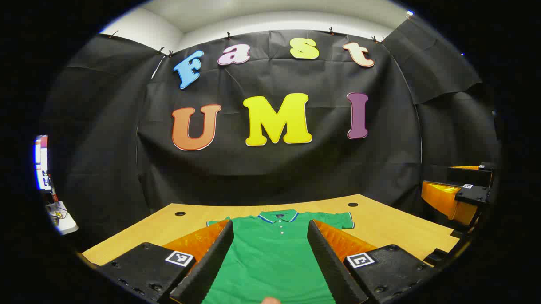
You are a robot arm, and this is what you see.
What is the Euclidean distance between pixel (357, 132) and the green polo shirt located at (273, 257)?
75.2 centimetres
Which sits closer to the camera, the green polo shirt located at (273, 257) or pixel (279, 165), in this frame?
the green polo shirt located at (273, 257)
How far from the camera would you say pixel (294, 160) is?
68.1 centimetres
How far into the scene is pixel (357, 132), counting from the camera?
66.6 centimetres
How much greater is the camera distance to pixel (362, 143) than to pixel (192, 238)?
58.7 centimetres
